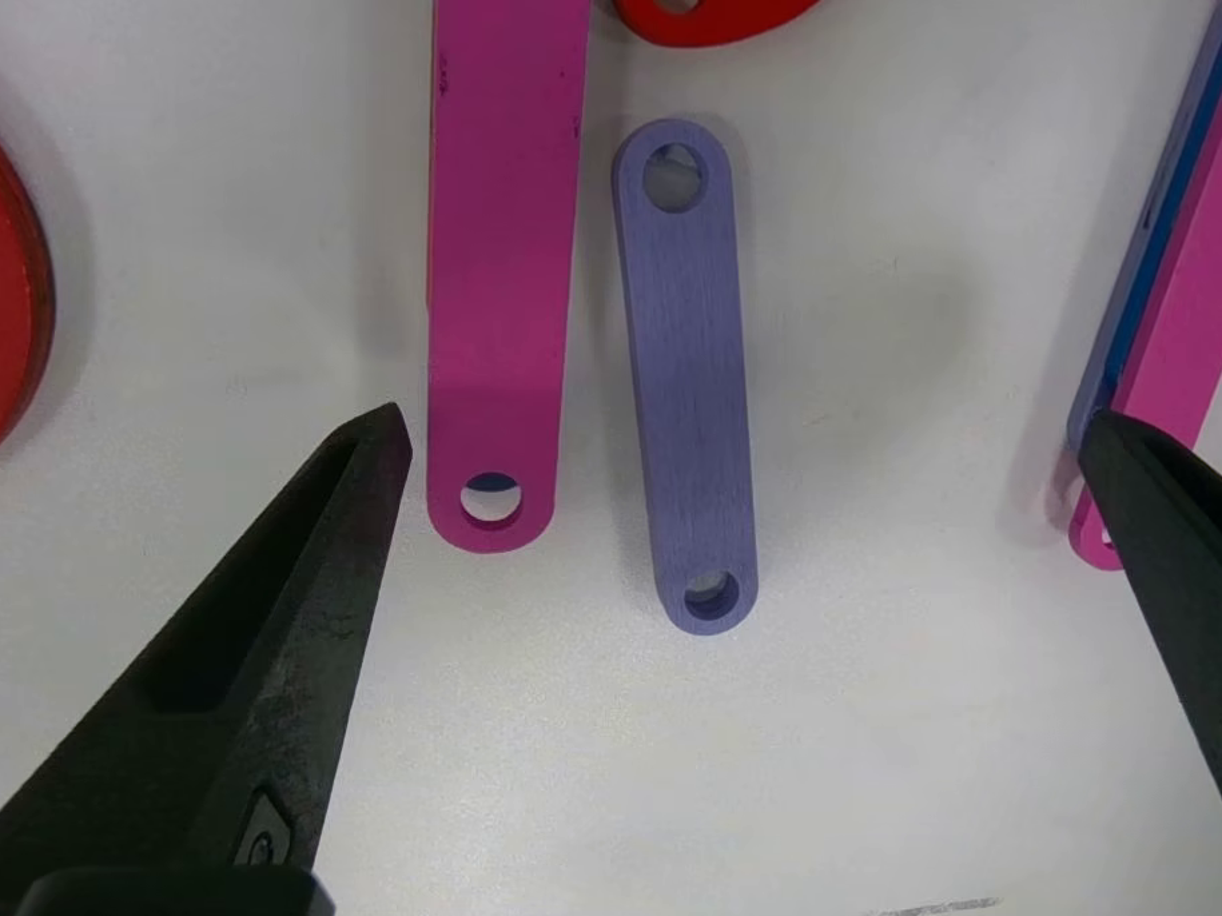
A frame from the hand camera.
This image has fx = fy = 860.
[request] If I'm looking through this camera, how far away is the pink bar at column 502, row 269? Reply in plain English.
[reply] Looks like 122 millimeters.
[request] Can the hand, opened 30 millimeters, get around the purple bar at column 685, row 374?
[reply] Yes
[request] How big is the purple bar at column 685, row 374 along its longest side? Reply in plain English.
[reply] Best guess, 87 millimeters.
